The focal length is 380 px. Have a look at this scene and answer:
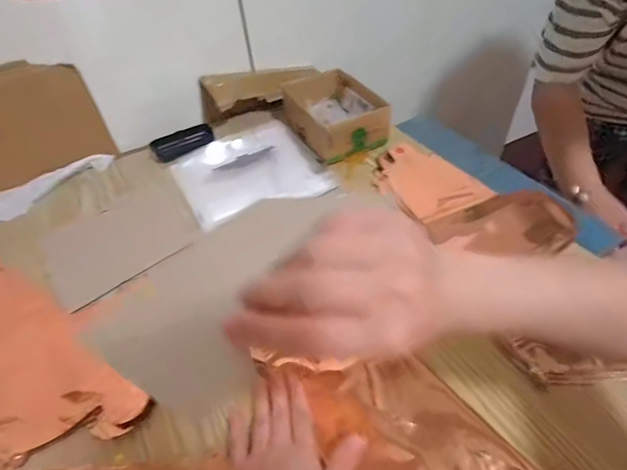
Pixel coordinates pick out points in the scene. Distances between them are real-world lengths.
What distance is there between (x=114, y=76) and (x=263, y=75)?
25.9 cm

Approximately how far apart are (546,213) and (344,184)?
28.0cm

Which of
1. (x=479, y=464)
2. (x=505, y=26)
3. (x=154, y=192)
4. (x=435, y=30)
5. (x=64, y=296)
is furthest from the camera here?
(x=435, y=30)

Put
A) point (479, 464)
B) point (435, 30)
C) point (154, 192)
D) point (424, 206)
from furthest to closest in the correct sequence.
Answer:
point (435, 30), point (154, 192), point (424, 206), point (479, 464)

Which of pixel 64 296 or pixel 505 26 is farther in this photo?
pixel 505 26

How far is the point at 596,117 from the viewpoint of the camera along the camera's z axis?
0.883m

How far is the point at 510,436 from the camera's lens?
13.44 inches

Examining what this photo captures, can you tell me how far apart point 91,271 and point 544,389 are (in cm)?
54.7

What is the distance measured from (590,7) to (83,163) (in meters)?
0.890

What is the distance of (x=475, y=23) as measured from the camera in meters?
1.122

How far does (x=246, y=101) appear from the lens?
0.749m

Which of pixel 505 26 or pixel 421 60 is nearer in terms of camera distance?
pixel 505 26

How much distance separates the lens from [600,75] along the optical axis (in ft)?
2.558

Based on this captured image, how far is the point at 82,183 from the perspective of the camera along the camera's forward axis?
641 mm

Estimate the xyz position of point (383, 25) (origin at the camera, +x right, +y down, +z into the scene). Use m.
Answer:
(0.258, -0.779, 1.407)

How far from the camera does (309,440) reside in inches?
13.33

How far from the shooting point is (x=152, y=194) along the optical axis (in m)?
0.611

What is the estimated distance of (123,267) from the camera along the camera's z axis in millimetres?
505

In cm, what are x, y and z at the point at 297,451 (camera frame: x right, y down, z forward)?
(-1.4, 19.1, 33.5)

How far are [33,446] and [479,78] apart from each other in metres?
1.375

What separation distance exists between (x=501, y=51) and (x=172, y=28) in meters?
0.916

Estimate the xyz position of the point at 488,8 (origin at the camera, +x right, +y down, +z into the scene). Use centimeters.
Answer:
(48.8, -63.0, 105.5)

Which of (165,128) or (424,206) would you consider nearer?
(424,206)
